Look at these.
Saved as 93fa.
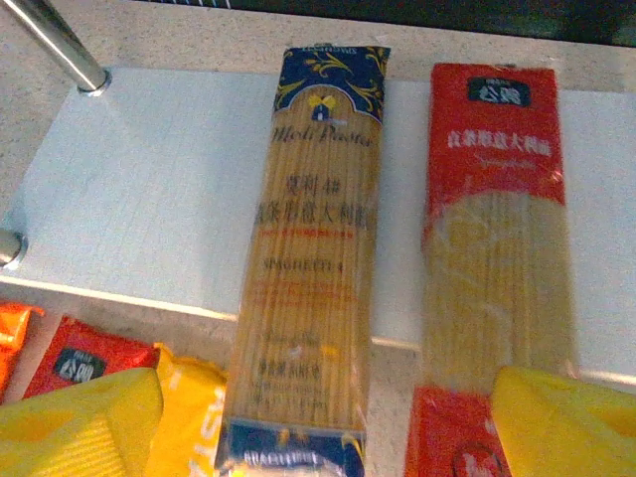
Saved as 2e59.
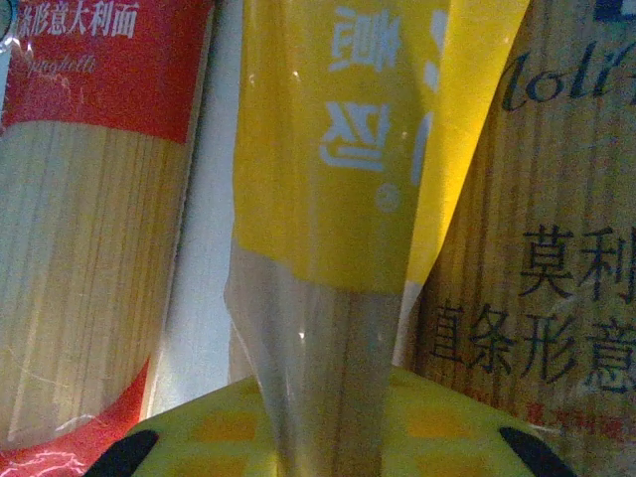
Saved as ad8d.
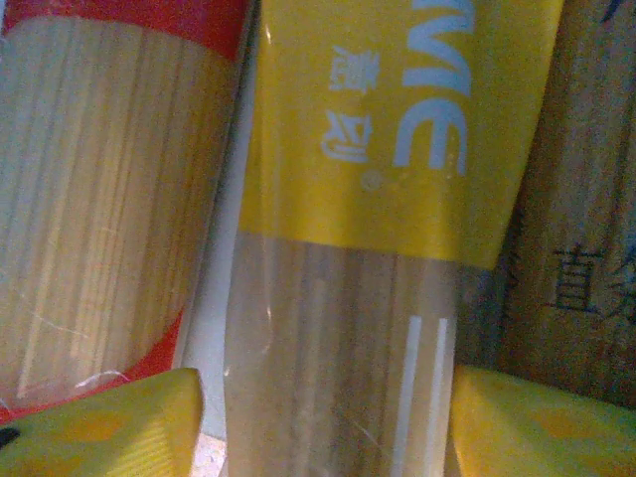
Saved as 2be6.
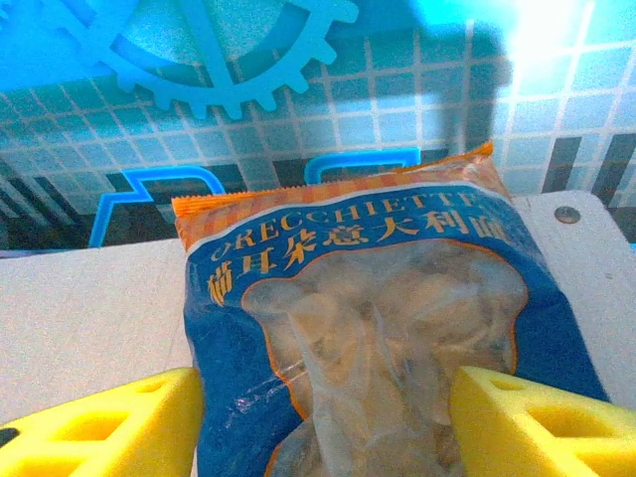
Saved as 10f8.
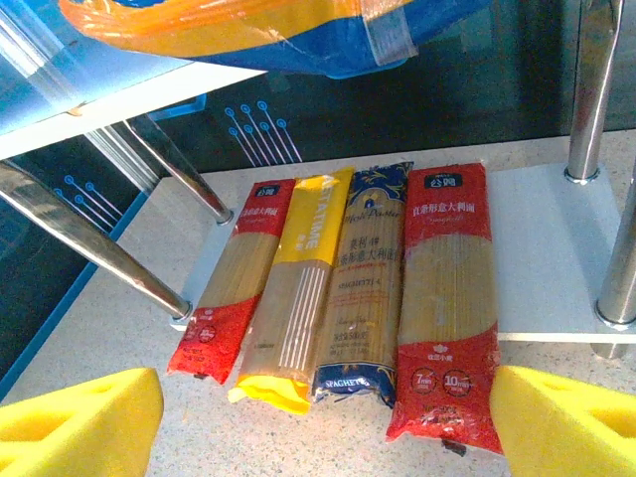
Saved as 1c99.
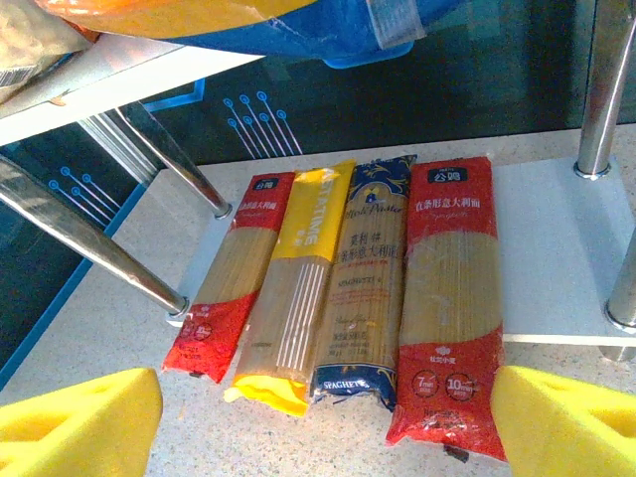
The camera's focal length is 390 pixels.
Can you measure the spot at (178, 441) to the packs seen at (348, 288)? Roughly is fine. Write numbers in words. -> Twenty-eight centimetres.
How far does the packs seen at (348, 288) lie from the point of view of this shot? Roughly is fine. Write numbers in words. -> Thirty-eight centimetres.
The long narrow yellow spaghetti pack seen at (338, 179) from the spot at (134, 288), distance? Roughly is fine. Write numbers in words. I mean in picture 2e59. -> Nine centimetres.
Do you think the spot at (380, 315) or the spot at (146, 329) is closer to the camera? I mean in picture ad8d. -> The spot at (380, 315).
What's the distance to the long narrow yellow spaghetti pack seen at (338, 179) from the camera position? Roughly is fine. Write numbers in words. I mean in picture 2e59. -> Seven centimetres.
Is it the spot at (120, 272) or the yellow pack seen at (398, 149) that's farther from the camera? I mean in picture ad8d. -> The spot at (120, 272).
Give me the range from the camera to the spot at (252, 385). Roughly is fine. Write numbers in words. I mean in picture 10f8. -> Thirty-seven centimetres.
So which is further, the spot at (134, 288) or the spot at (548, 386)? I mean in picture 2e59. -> The spot at (134, 288).
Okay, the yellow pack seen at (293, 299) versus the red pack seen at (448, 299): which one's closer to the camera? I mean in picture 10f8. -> The red pack.
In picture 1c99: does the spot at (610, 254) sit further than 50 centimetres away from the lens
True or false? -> False.
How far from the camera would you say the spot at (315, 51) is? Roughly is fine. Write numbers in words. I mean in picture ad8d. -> Nine centimetres.
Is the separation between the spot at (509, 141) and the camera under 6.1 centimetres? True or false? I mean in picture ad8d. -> False.
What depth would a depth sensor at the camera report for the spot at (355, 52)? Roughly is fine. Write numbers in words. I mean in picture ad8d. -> Eight centimetres.
